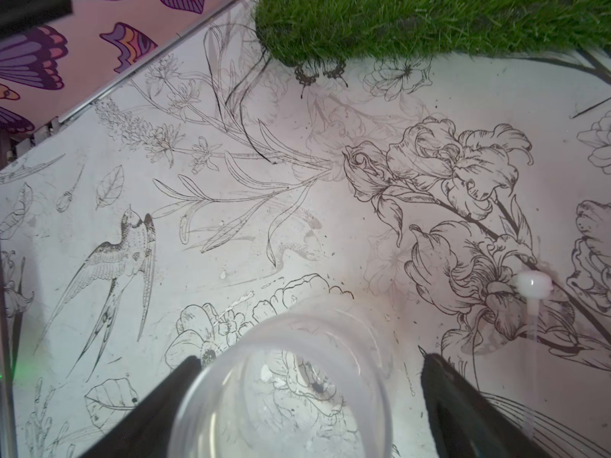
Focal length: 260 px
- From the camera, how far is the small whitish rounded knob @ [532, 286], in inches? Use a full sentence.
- From the lens, the small whitish rounded knob @ [532, 286] is about 6.3 inches away.
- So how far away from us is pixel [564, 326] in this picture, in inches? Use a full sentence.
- By my estimate, pixel [564, 326] is 6.4 inches from the camera.
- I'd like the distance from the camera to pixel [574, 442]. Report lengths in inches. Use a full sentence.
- The distance from the camera to pixel [574, 442] comes out to 5.8 inches.
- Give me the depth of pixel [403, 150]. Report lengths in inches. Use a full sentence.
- By my estimate, pixel [403, 150] is 8.5 inches from the camera.
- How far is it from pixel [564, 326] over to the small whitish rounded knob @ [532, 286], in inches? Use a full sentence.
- Measured in 3D, the distance from pixel [564, 326] to the small whitish rounded knob @ [532, 286] is 1.4 inches.
